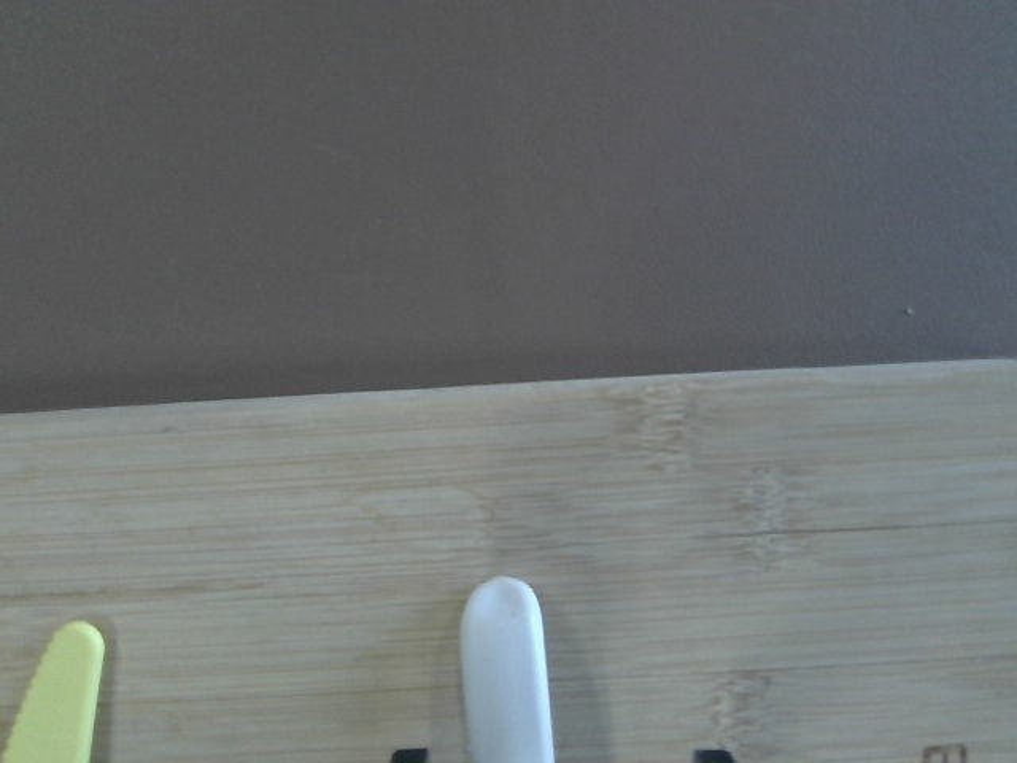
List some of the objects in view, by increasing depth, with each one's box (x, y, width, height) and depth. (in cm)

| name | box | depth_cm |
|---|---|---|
| white plastic handle | [461, 577, 94, 186] | 14.9 |
| yellow-green plastic handle | [2, 622, 103, 141] | 15.7 |
| bamboo cutting board | [0, 362, 1017, 401] | 15.9 |

